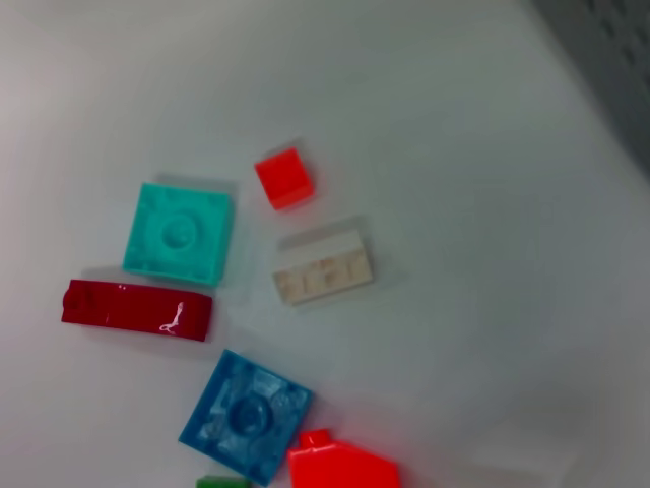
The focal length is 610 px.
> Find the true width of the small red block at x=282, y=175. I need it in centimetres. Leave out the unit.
1.6
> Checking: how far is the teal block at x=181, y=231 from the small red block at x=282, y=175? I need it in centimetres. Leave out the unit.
4.0
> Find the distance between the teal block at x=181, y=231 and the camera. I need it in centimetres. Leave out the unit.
21.0
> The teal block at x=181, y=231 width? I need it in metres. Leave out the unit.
0.032
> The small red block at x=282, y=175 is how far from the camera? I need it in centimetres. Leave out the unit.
20.9
